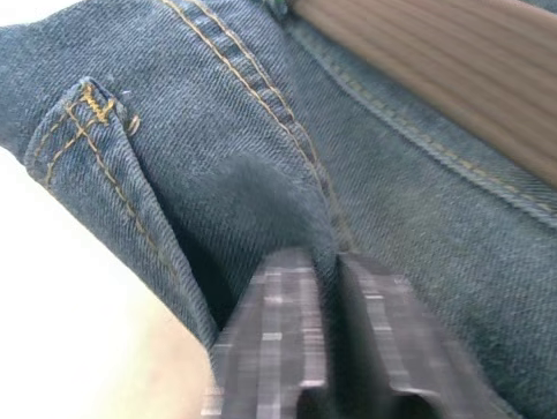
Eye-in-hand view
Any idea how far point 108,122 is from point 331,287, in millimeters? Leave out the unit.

62

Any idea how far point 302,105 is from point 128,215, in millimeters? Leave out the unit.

52

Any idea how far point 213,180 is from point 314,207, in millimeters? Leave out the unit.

23

